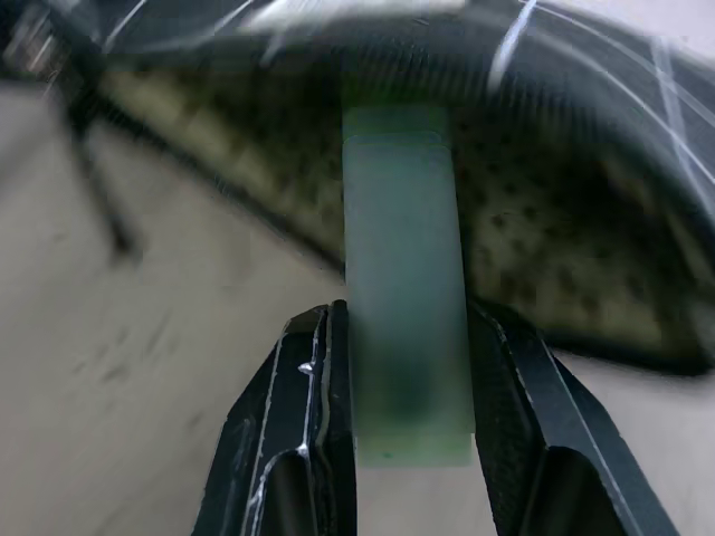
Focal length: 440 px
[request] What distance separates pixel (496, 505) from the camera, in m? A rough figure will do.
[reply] 0.07 metres
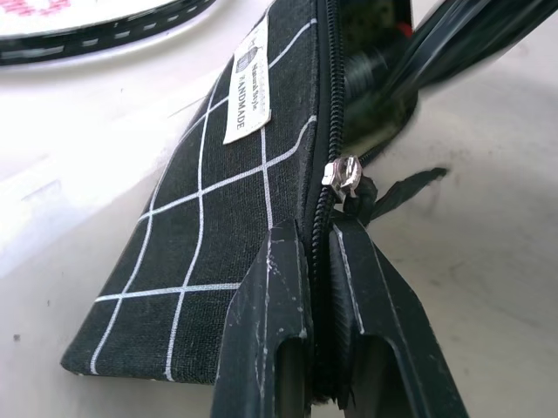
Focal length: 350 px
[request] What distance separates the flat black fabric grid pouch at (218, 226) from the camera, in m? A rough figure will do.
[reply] 0.12 metres
